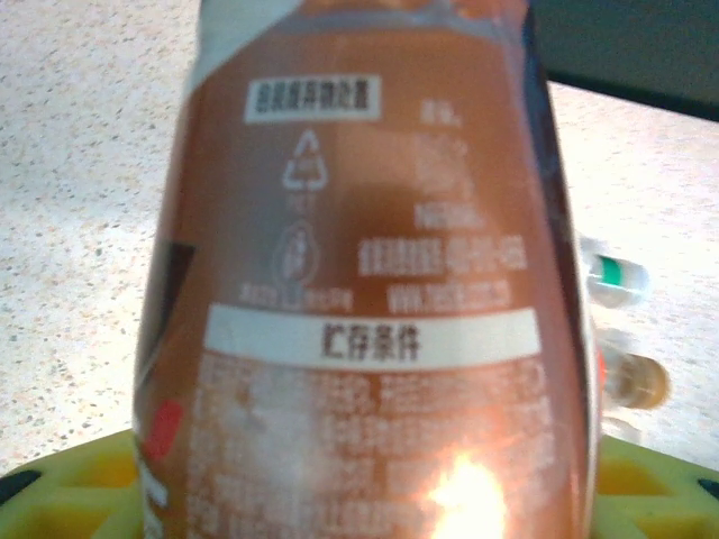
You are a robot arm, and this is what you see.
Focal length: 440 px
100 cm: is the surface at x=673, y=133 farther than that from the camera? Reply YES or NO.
NO.
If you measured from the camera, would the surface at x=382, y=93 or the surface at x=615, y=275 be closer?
The surface at x=382, y=93.
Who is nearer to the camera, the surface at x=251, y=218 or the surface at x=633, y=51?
The surface at x=251, y=218.
